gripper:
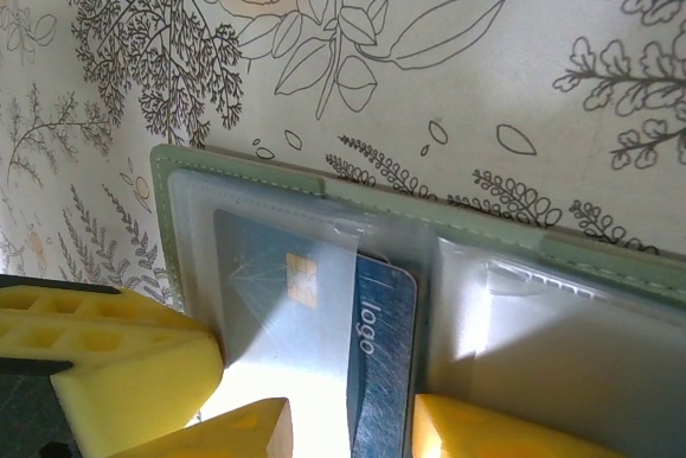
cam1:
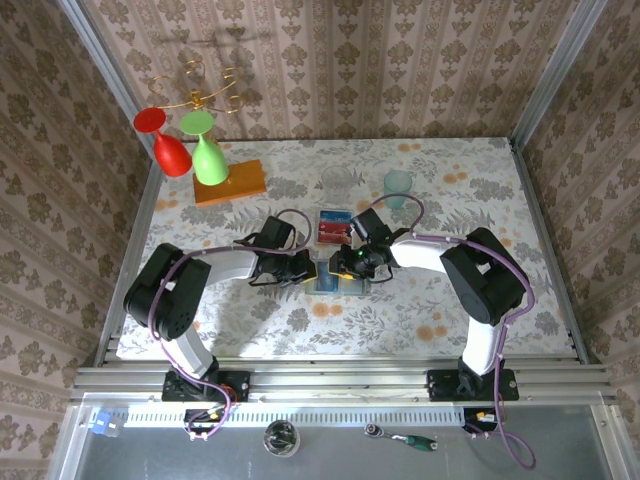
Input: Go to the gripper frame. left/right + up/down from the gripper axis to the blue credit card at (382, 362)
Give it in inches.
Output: right by 0.2 inches, up by 0.3 inches
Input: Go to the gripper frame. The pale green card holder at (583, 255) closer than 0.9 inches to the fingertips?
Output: no
